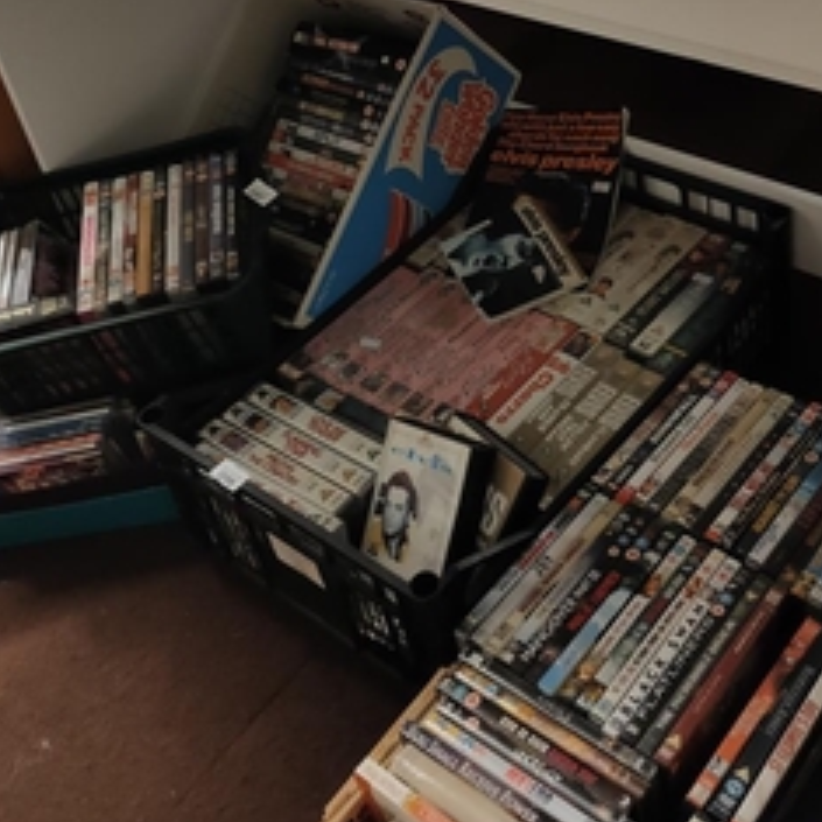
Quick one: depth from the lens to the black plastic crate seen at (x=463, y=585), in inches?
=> 71.5 inches
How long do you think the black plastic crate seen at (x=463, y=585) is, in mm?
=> 627 millimetres
